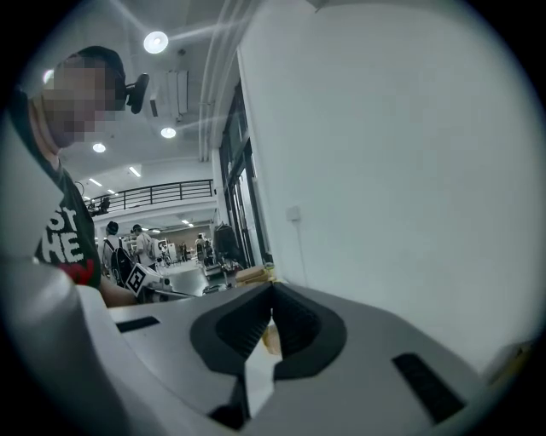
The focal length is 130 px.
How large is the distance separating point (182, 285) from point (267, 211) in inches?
134.13

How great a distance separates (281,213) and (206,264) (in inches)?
155.66

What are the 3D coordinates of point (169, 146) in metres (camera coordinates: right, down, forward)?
(-4.022, -2.724, 3.777)

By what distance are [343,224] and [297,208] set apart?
1.005 feet

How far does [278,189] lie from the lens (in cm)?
89.5

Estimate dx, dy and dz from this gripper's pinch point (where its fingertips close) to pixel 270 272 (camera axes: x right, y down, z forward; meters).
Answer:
(-0.020, 0.423, 0.930)

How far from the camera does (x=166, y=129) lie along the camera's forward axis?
9.711ft

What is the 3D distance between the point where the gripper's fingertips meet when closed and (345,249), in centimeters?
51.4

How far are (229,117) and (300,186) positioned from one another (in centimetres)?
380.7

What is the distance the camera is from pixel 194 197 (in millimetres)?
4354

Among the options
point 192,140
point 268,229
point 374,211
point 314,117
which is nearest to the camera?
point 374,211

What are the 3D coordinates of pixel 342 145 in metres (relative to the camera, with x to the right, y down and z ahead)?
(0.273, -0.285, 0.440)

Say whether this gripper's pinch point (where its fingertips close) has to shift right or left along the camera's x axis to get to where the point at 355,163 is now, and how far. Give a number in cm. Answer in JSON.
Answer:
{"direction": "right", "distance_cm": 30.9}

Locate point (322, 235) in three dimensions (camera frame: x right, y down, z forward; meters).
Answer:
(0.239, 0.094, 0.615)

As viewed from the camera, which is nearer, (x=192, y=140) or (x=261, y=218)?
(x=261, y=218)

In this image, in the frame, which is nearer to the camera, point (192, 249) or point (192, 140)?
point (192, 140)

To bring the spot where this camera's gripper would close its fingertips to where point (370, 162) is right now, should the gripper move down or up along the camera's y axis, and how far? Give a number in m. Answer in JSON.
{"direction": "up", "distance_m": 0.240}

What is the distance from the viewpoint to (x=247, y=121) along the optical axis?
1.141 metres

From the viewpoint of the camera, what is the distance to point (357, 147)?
15.31 inches

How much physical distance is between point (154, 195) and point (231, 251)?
372.3cm

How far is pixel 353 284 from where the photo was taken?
0.475 metres

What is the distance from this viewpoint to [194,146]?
433.6 centimetres

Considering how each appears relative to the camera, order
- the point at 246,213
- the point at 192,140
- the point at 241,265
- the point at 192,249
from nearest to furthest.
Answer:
the point at 246,213 → the point at 241,265 → the point at 192,140 → the point at 192,249

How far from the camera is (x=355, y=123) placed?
36.9 cm

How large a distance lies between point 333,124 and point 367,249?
526 millimetres

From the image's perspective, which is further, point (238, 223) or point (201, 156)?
point (201, 156)

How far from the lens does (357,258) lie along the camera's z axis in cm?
45.9
